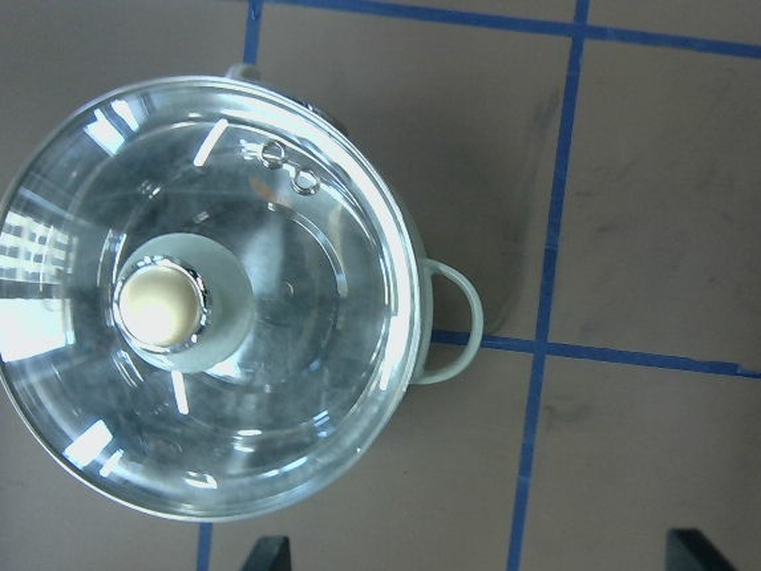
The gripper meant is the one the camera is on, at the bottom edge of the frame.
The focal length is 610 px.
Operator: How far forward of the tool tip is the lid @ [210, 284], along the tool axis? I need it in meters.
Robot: Approx. 0.133 meters.
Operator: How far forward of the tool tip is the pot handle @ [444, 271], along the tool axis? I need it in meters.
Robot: Approx. 0.216 meters.
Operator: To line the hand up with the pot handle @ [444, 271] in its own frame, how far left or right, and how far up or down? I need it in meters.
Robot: Left: 0.003 meters, up: 0.067 meters.
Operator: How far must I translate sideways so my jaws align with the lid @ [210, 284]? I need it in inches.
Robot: Left: 4.5 inches.
